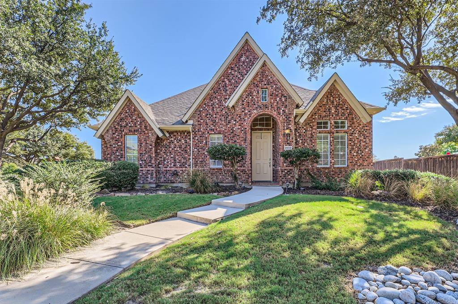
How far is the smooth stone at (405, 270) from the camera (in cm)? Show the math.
Edges: (397, 269), (412, 272)
Physical span: about 20.8 cm
Apparent span = sqrt((412 - 397)^2 + (272 - 269)^2) = 15 px
Focal length: about 220 px
Depth = focal length * physical span / apparent span = 220 * 20.8 / 15 = 305.1 cm
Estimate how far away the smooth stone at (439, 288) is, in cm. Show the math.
Edges: (434, 283), (446, 292)
Physical span: about 17.7 cm
Apparent span = sqrt((446 - 434)^2 + (292 - 283)^2) = 15 px
Depth = focal length * physical span / apparent span = 220 * 17.7 / 15 = 259.6 cm
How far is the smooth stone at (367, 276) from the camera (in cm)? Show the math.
Edges: (358, 272), (374, 278)
Physical span: about 23.8 cm
Apparent span = sqrt((374 - 358)^2 + (278 - 272)^2) = 17 px
Depth = focal length * physical span / apparent span = 220 * 23.8 / 17 = 308.0 cm
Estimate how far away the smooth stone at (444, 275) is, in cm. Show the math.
Edges: (435, 270), (453, 279)
Physical span: about 28.8 cm
Apparent span = sqrt((453 - 435)^2 + (279 - 270)^2) = 20 px
Depth = focal length * physical span / apparent span = 220 * 28.8 / 20 = 316.8 cm
